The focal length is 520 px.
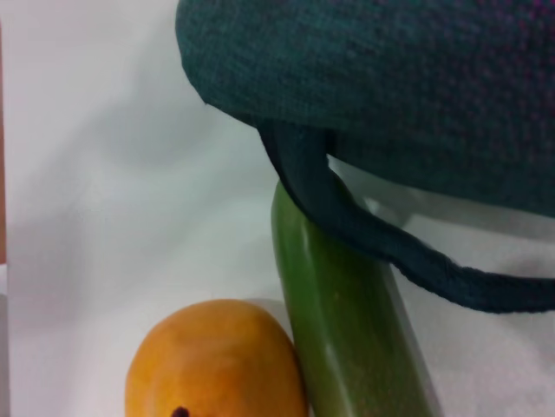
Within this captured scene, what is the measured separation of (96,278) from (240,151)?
4.01 inches

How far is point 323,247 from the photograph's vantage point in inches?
7.94

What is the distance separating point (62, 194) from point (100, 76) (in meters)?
0.074

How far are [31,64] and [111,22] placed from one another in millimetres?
56

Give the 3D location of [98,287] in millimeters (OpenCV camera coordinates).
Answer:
(-98, 41, 278)

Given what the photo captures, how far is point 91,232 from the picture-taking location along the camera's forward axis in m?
0.288

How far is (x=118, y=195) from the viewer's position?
0.291 metres

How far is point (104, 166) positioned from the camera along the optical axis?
0.298 meters

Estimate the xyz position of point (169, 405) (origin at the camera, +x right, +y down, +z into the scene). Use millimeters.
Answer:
(-38, 64, 175)

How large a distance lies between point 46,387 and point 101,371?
31 millimetres

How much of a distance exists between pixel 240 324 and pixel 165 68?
0.570ft

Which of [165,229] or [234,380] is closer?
[234,380]

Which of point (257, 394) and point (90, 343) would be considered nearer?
point (257, 394)

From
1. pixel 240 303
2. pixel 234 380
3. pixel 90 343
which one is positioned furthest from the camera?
pixel 90 343

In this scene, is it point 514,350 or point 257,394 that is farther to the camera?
point 514,350

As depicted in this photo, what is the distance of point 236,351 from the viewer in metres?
0.189

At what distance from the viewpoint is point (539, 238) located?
9.67 inches

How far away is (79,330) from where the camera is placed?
0.900 ft

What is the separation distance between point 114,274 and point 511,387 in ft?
0.655

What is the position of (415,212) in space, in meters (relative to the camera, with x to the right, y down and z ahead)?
(0.065, 0.001, 0.258)

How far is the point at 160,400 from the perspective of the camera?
178mm

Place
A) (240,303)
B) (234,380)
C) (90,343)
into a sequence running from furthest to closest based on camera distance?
(90,343) → (240,303) → (234,380)

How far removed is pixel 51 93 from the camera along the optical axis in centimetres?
31.9
